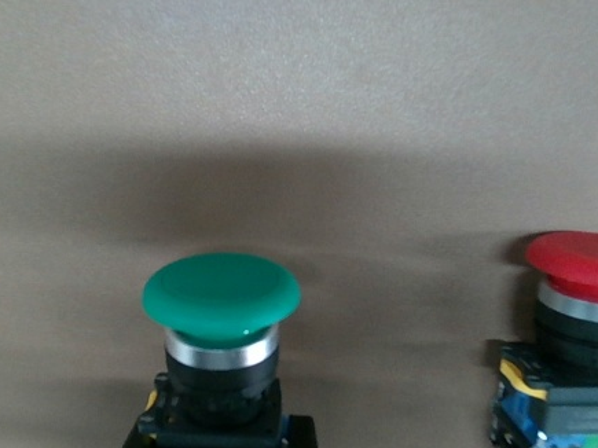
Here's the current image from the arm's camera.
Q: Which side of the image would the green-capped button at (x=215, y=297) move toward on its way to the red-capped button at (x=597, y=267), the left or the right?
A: Right
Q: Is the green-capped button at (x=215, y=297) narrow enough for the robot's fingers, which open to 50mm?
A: Yes
